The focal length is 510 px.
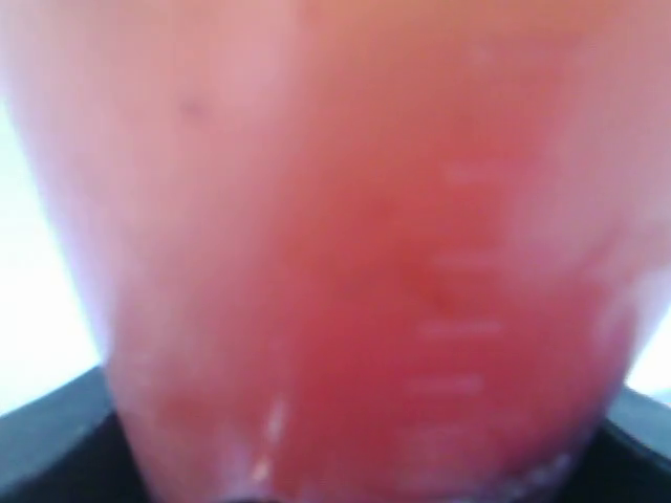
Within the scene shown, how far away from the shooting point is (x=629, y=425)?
7.4cm

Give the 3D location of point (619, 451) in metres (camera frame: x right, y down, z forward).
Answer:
(0.040, 0.031, 0.072)

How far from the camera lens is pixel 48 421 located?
0.074 meters

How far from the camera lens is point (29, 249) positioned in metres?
0.273

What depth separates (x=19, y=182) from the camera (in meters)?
0.265

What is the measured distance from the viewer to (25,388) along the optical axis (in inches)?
10.95

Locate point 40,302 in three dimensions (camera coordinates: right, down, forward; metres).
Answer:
(-0.157, 0.040, 0.279)

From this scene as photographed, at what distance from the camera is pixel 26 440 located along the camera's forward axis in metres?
0.069

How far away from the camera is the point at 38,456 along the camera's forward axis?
0.065 meters

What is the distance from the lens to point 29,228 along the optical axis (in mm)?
271

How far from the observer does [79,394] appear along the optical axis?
8.1 cm

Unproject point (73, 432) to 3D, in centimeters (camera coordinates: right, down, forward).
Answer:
(-3.5, 2.8, 7.1)
